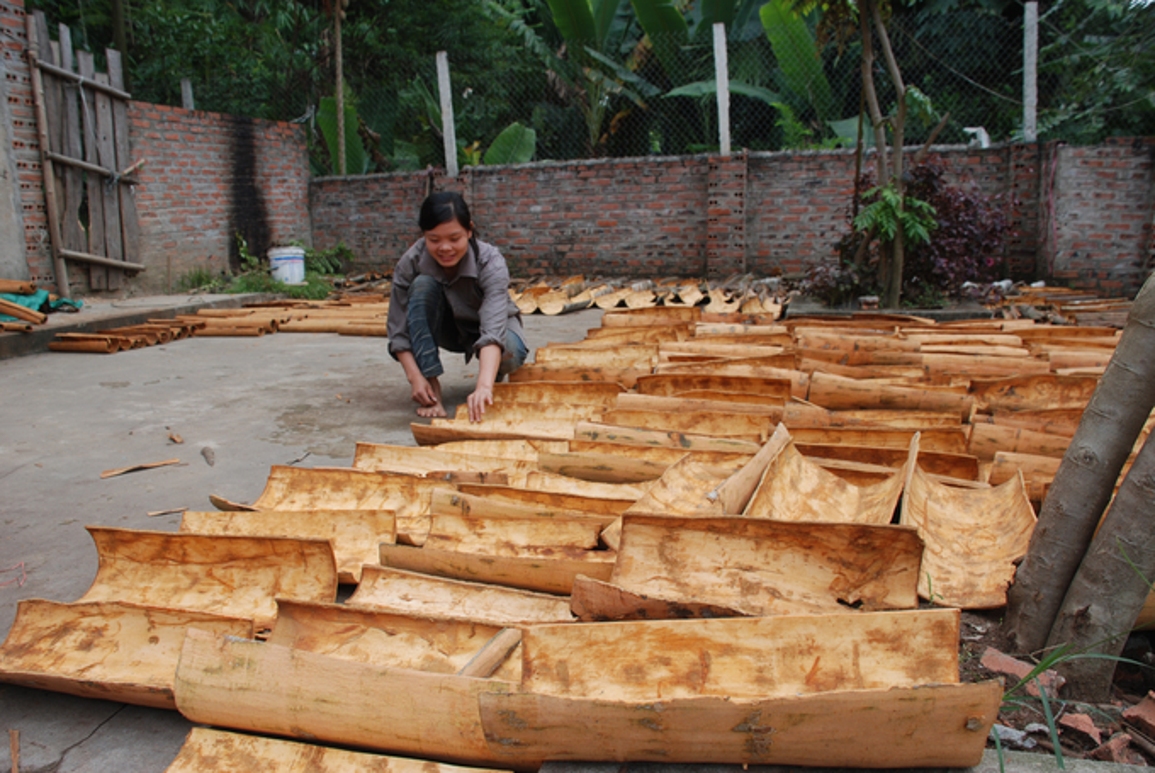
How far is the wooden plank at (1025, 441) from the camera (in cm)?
235.4
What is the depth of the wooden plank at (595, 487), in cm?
215.0
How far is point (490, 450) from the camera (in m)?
2.469
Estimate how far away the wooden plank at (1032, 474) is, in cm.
213.5
